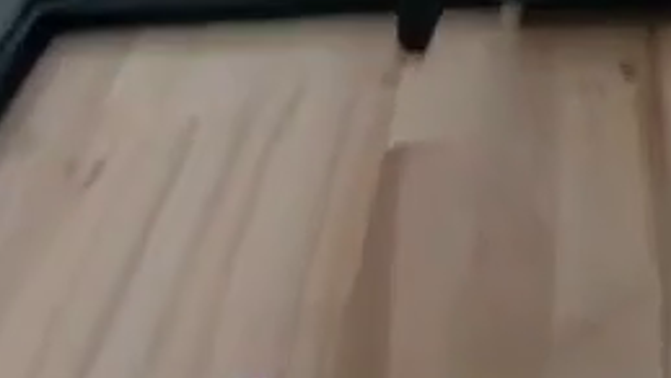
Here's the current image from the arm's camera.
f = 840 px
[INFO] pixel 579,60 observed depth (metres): 0.463
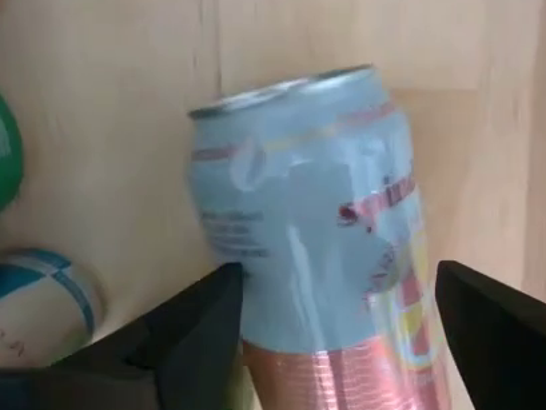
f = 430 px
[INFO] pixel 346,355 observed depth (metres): 0.105
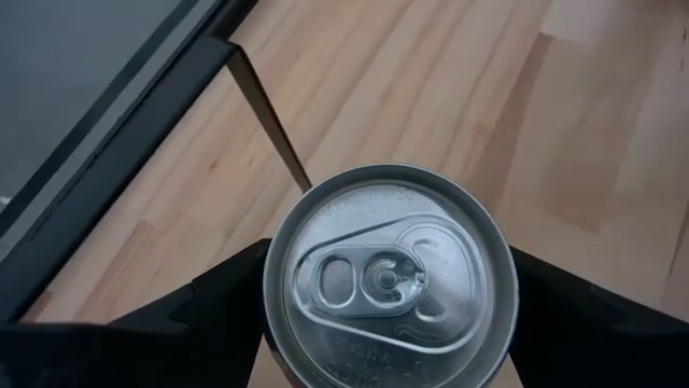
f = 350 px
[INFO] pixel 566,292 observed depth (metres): 0.071
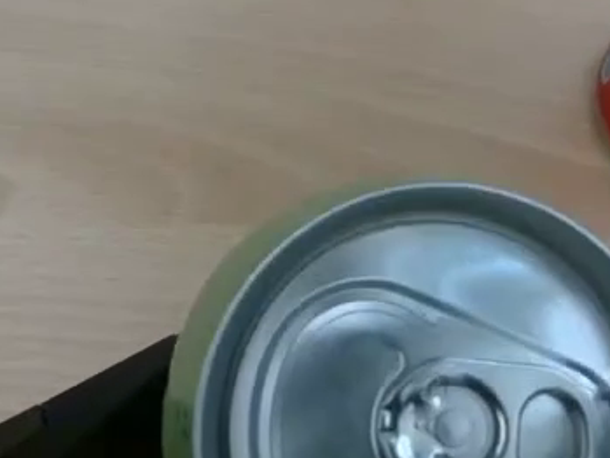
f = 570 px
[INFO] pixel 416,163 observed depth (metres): 0.200
